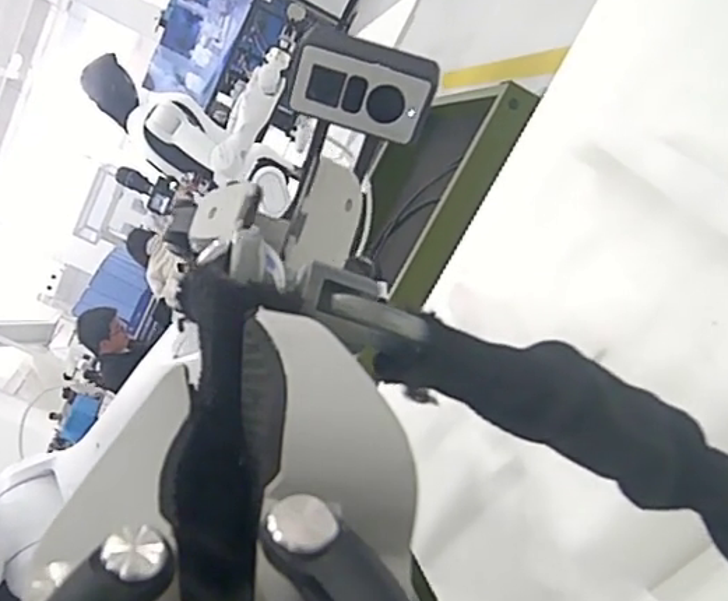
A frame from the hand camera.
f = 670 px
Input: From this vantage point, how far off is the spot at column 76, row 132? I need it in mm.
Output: 5927 millimetres.
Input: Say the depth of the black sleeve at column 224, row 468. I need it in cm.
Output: 11.8 centimetres.
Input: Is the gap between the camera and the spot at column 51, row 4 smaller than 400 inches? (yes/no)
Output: Yes.
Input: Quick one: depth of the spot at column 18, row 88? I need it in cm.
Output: 587.8 centimetres.
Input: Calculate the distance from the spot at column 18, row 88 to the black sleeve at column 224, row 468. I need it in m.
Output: 6.843 metres.
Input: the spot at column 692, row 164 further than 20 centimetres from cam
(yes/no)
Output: Yes.
